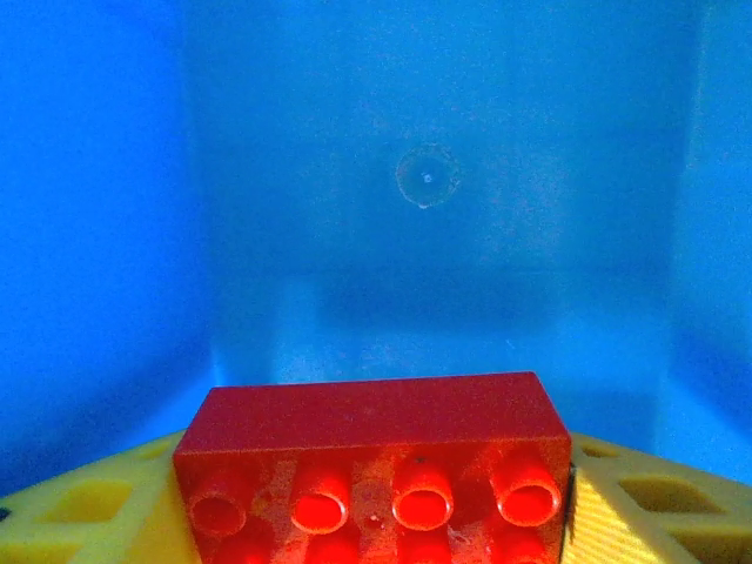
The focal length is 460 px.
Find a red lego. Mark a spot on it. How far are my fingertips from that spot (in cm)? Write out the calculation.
Where the fingertips would meet: pixel (377, 457), depth ≈ 9.3 cm
Red lego: pixel (437, 470), depth ≈ 7.1 cm
Forward = object depth - fingertip depth = 7.1 - 9.3 = -2.2 cm
Right of the fingertips ≈ 0.9 cm
Down from the fingertips ≈ -0.6 cm
Straight-line distance = √(forward² + right² + down²) = √((-2.2)² + 0.9² + (-0.6)²) = 2.5 cm
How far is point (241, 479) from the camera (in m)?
0.07
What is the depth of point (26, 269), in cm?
7.7
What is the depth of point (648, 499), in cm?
7.1
